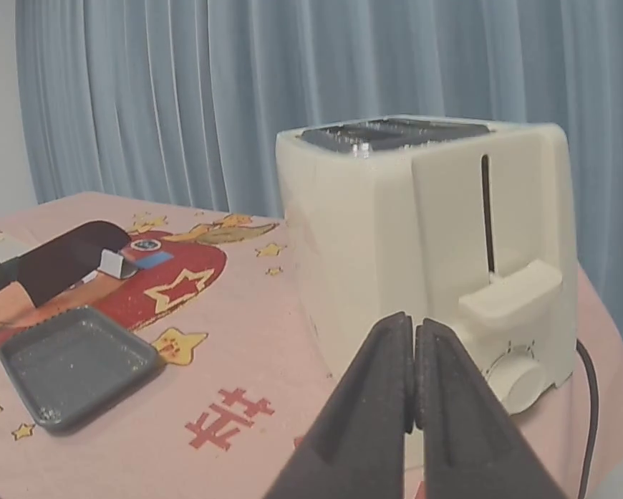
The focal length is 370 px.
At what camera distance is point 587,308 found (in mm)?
318

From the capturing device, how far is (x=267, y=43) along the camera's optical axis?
1101 mm

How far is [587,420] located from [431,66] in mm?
845

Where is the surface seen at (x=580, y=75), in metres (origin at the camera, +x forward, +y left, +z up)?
(0.654, -0.628, 0.383)

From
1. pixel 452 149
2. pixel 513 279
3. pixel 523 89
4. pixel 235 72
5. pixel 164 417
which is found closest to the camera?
pixel 452 149

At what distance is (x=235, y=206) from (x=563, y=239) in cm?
130.4

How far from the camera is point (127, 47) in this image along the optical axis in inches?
62.09

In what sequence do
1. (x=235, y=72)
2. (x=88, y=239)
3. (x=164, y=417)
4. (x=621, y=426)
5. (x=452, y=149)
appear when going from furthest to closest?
1. (x=235, y=72)
2. (x=88, y=239)
3. (x=621, y=426)
4. (x=164, y=417)
5. (x=452, y=149)

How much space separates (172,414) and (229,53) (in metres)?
1.228

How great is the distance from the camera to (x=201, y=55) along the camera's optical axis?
126.7 centimetres

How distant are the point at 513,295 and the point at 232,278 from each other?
332 millimetres

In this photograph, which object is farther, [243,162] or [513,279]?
[243,162]

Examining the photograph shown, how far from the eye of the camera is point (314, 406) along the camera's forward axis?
0.790ft

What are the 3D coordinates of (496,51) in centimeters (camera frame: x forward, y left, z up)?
(73.7, -44.2, 47.1)

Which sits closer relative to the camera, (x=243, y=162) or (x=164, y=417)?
(x=164, y=417)

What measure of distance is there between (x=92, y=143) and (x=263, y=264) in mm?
2161

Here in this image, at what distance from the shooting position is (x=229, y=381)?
0.915 ft

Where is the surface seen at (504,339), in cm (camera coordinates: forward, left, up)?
(16.7, -8.8, -4.8)

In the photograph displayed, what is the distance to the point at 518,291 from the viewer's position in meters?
0.153

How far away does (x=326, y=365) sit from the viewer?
264 mm

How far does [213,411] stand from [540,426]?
0.196 m

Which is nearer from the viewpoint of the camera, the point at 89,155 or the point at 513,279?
the point at 513,279

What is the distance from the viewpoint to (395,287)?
154 mm
